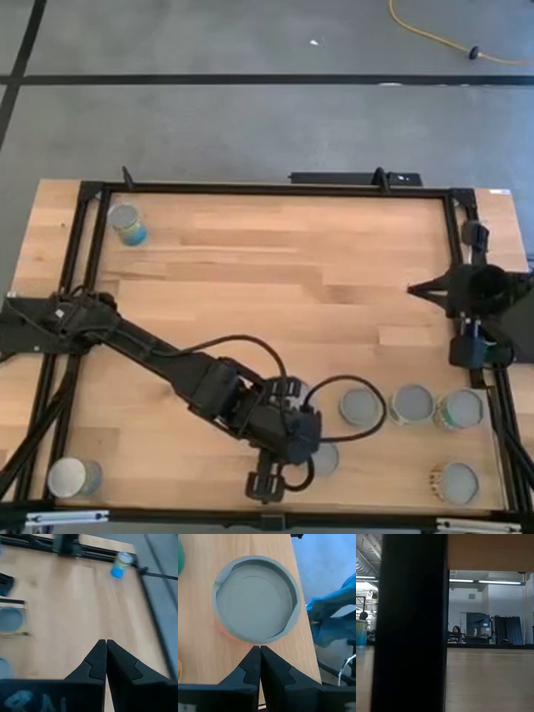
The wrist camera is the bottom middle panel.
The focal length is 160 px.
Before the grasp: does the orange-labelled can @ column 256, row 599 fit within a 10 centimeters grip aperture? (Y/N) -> Y
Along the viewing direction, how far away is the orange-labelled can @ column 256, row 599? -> 129 millimeters
